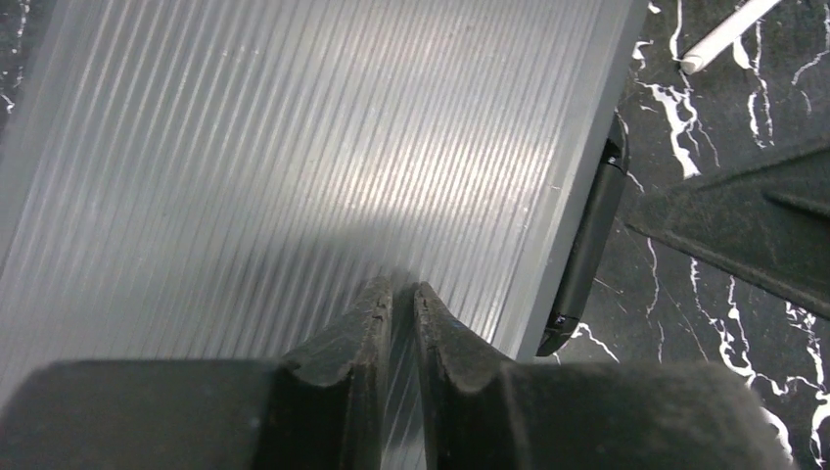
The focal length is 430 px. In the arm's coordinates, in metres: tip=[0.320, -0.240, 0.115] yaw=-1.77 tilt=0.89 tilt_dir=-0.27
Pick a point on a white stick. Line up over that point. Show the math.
White stick: pixel (701, 54)
Where the gripper would land: (400, 289)
Offset right in the picture ≈ 0.190 m
Offset up in the picture ≈ 0.133 m
Picture right, in the arm's axes = (cos(yaw), sin(yaw)) = (cos(-1.77), sin(-1.77)) = (-0.198, -0.980)
Picture up, in the arm's axes = (-sin(yaw), cos(yaw)) = (0.980, -0.198)
Move = offset right × picture right + offset up × picture up = 0.190 × (-0.198, -0.980) + 0.133 × (0.980, -0.198) = (0.093, -0.213) m
Goal = tip + move = (0.320, -0.240) + (0.093, -0.213) = (0.413, -0.453) m
Distance to move = √(0.093² + (-0.213)²) = 0.232 m
Lined up to begin with (within 0.02 m)? 0.232 ≥ 0.02, so no
